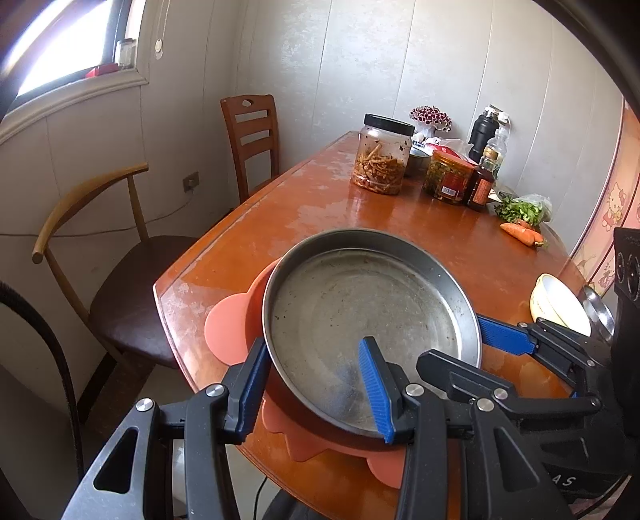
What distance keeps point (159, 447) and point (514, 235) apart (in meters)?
0.621

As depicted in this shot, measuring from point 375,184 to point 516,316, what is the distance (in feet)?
1.042

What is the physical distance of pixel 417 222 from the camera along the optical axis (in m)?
0.358

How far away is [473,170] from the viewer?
1.356ft

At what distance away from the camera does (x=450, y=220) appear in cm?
39.4

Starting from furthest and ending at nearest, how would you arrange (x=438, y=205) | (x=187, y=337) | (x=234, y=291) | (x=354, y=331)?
1. (x=438, y=205)
2. (x=234, y=291)
3. (x=187, y=337)
4. (x=354, y=331)

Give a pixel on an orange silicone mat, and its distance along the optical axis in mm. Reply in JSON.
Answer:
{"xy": [228, 324], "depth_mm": 132}

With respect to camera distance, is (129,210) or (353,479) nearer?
(353,479)

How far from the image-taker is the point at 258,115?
1037mm

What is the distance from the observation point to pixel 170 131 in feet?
2.484

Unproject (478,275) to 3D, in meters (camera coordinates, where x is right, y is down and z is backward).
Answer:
(0.215, -0.006, -0.279)

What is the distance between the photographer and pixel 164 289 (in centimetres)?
19.8

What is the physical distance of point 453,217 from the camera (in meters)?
0.408

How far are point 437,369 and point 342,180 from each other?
0.411 metres

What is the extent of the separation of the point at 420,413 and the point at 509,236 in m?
0.537

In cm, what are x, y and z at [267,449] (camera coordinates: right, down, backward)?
(-3.0, 10.1, -12.0)

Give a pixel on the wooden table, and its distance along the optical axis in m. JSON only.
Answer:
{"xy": [400, 216], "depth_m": 0.365}

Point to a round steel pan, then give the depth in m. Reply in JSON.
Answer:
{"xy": [360, 304], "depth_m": 0.158}

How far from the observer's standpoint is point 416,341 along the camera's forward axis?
14.6 cm

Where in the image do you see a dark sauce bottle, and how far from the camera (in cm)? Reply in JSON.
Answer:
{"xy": [482, 186], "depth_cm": 42.6}

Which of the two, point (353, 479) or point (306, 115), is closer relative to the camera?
point (353, 479)

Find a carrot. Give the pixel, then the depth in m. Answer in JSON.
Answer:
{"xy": [522, 234], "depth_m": 0.393}
